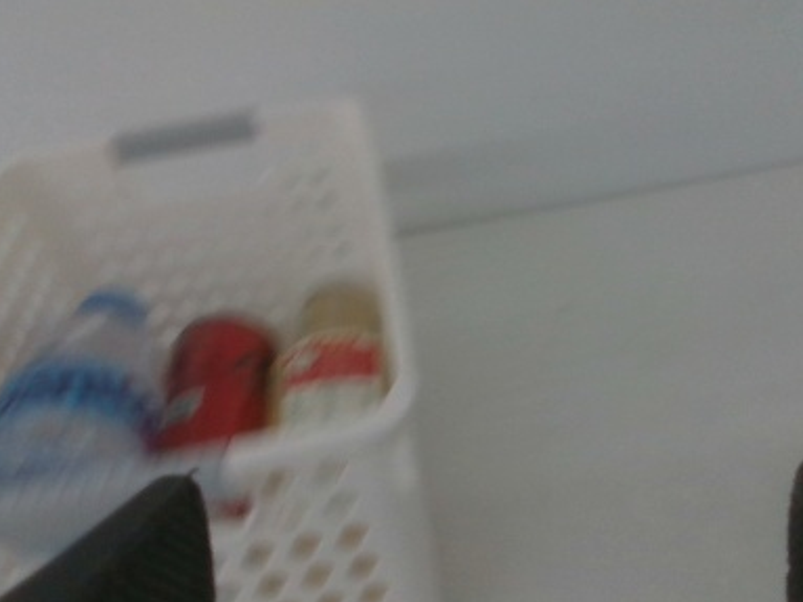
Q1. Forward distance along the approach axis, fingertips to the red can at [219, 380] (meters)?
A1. Roughly 0.267 meters

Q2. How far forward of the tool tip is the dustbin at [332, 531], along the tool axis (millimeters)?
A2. Roughly 142 millimeters

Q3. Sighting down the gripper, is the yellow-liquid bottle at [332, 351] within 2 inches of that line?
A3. No

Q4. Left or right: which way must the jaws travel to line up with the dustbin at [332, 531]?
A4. Left

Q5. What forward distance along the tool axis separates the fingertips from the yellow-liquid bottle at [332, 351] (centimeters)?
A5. Roughly 27.4 centimeters

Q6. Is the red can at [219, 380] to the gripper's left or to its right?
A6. Left

